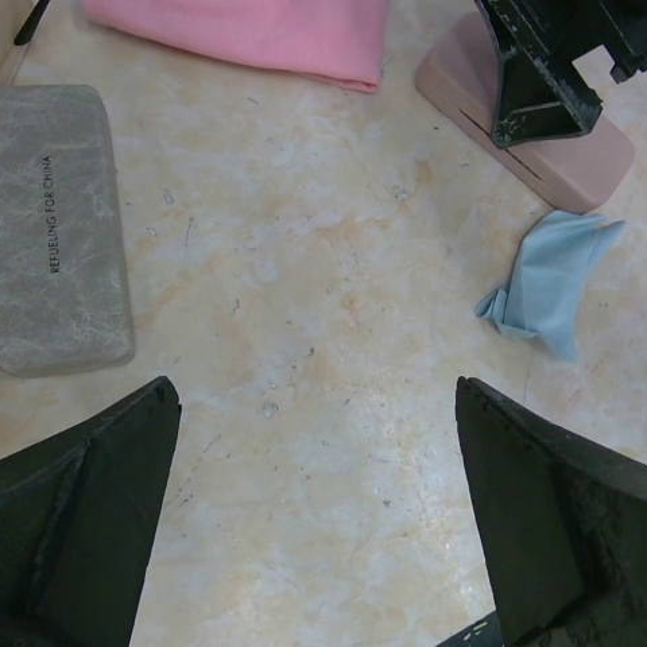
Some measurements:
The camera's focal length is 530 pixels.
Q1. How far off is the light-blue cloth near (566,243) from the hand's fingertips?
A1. About 0.294m

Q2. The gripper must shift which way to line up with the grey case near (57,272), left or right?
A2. Left

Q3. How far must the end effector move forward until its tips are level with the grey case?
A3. About 0.113m

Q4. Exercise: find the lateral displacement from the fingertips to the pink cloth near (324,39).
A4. Right by 0.003m

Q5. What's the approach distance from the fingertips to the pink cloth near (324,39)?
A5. About 0.293m

